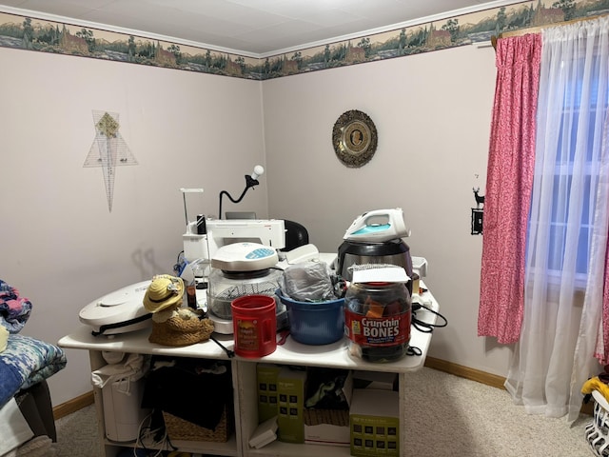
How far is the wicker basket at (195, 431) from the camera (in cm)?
187.8
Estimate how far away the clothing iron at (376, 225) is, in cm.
204.7
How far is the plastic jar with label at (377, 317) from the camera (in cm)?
151.5
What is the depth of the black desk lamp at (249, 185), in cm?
263.5
